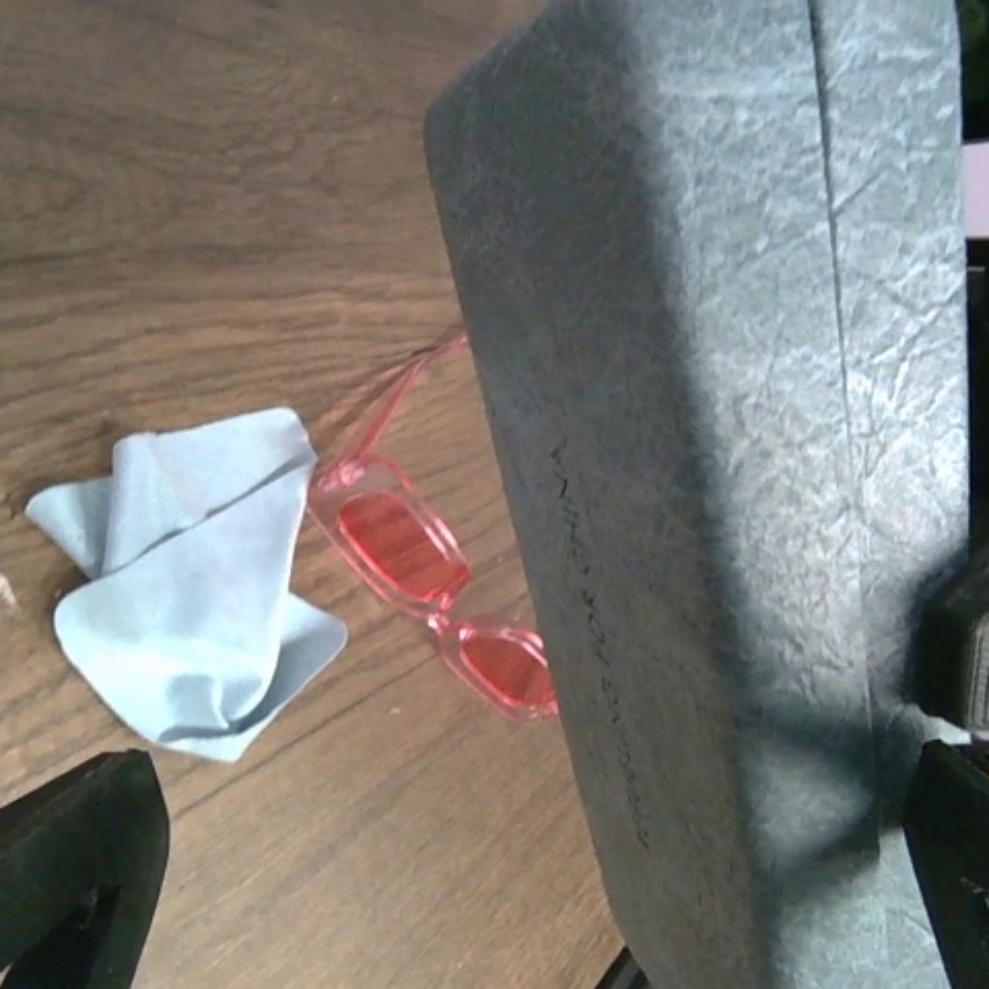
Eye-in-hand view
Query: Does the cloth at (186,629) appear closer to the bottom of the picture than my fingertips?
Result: no
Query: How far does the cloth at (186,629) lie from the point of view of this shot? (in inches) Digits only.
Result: 10
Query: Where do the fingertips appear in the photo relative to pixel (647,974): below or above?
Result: above
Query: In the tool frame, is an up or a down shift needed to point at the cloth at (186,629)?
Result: down
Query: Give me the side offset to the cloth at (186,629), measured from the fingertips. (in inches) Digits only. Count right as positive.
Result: -4
